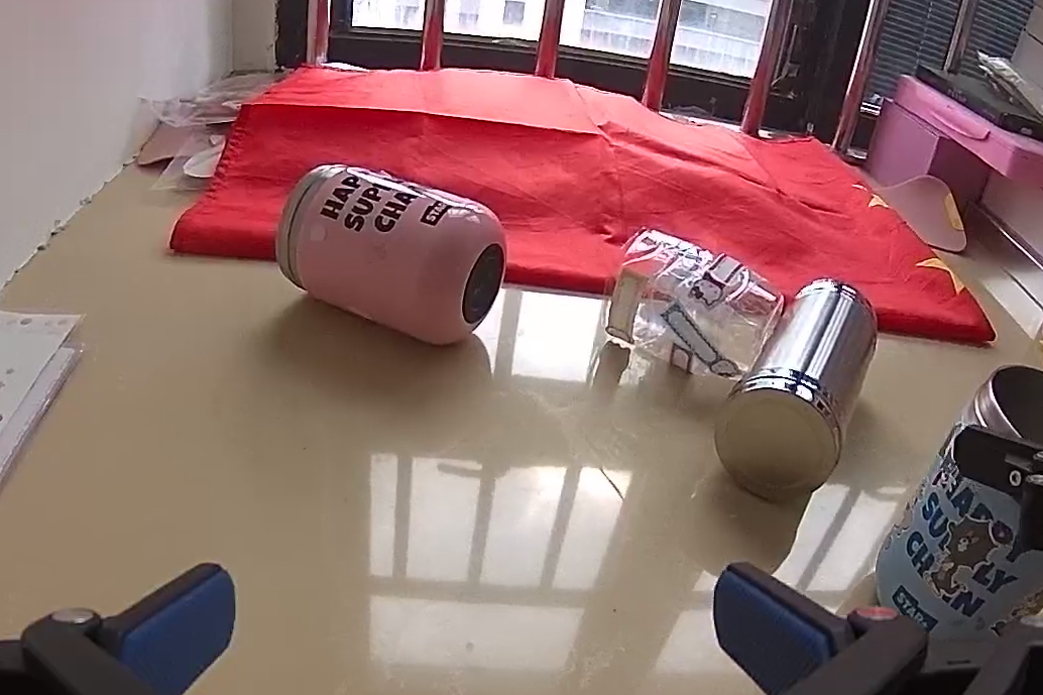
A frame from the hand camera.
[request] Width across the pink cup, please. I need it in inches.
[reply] ~3.0 inches
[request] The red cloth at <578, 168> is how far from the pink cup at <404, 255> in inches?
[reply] ~10.3 inches
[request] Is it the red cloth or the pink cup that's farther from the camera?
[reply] The red cloth
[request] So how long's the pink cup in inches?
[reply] ~4.9 inches
